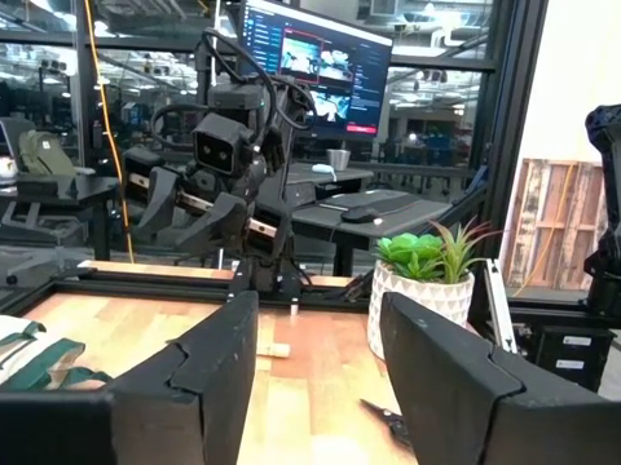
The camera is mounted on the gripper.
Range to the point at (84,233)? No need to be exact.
10 feet
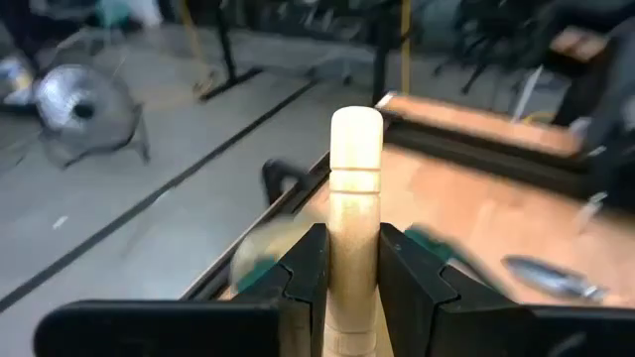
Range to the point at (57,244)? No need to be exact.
5 feet
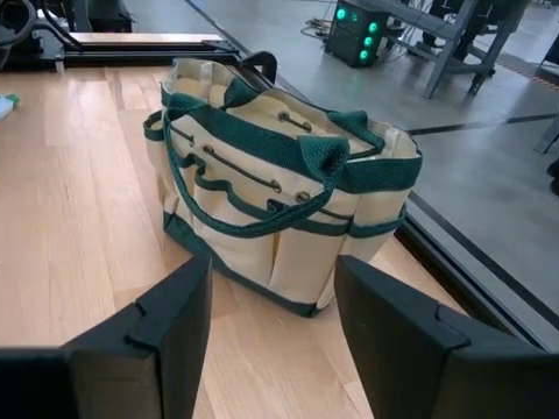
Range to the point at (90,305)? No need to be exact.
1 foot
